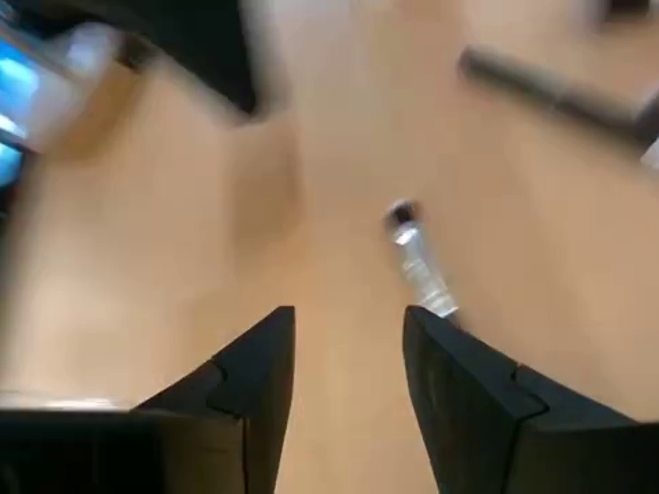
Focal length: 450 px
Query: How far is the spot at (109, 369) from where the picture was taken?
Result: 228 mm
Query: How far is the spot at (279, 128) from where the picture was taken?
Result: 234 mm
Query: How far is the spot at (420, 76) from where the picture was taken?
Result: 201 mm
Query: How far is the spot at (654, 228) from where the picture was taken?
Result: 136 mm
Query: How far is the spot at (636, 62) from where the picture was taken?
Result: 158 mm
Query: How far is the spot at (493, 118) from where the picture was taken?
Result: 176 mm
